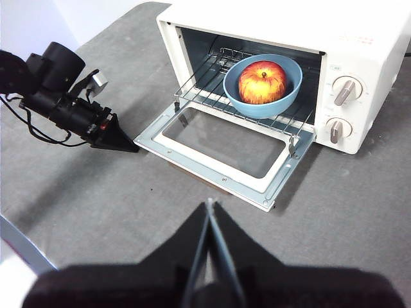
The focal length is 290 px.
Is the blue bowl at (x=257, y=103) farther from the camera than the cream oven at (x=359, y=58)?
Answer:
yep
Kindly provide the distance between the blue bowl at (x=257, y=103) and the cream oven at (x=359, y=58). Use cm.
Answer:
14.8 cm
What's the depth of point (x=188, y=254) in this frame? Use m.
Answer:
0.084 m
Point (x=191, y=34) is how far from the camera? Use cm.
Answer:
51.5 cm
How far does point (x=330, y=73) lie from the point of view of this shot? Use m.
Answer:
0.374 m
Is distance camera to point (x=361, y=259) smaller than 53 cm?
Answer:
yep
